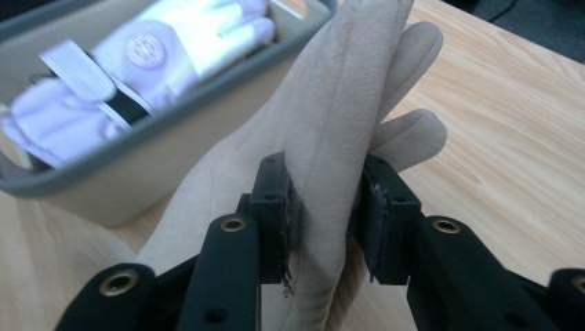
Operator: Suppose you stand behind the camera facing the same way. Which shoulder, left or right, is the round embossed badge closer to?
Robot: left
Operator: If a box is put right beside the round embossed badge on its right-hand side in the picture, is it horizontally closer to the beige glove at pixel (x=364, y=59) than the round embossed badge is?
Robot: yes
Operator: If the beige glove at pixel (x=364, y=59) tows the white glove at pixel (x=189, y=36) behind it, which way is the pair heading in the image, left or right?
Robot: right
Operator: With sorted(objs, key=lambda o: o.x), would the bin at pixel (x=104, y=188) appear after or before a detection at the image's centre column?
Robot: before
